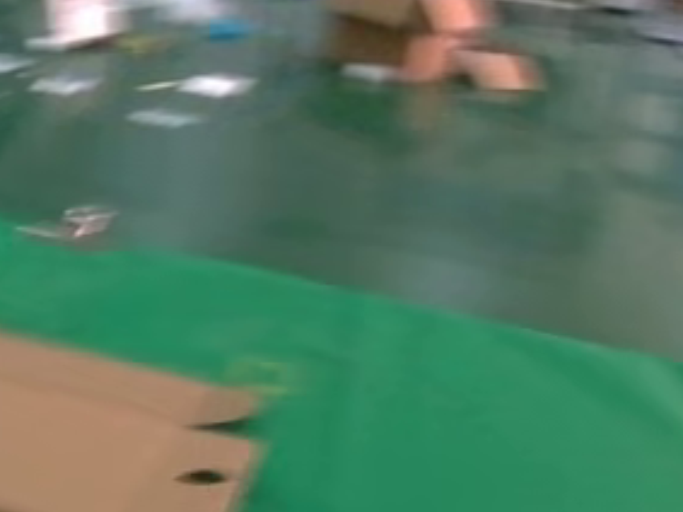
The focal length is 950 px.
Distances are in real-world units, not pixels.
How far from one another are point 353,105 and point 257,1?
1381 mm

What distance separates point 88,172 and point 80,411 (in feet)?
7.870

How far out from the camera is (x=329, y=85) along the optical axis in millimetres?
3964

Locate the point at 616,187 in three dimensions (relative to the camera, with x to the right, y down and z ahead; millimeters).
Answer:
(944, -241, 3446)

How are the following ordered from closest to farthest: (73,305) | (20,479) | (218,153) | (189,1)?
(20,479)
(73,305)
(218,153)
(189,1)

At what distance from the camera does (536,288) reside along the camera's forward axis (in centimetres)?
267.3

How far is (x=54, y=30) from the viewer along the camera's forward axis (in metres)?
3.951

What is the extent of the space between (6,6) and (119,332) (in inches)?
158.06

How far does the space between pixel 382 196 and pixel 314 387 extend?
2.442m

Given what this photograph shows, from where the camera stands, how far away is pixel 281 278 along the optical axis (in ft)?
2.472

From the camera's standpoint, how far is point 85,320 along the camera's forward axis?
64.7cm

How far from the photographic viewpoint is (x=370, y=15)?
405.4 centimetres

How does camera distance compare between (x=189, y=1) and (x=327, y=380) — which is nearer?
(x=327, y=380)

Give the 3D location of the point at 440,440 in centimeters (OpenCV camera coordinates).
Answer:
(5.8, 11.2, 59.0)

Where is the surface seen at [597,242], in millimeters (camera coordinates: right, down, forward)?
(766, -41, 3003)

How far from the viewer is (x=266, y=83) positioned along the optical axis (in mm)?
3865

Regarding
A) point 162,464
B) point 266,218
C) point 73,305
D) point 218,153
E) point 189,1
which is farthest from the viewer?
point 189,1

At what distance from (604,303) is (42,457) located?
2356 mm

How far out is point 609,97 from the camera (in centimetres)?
435.8

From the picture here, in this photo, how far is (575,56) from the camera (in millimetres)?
4896

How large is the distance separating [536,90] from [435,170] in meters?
1.190

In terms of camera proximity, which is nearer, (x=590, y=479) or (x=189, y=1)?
(x=590, y=479)

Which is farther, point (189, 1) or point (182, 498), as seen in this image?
point (189, 1)
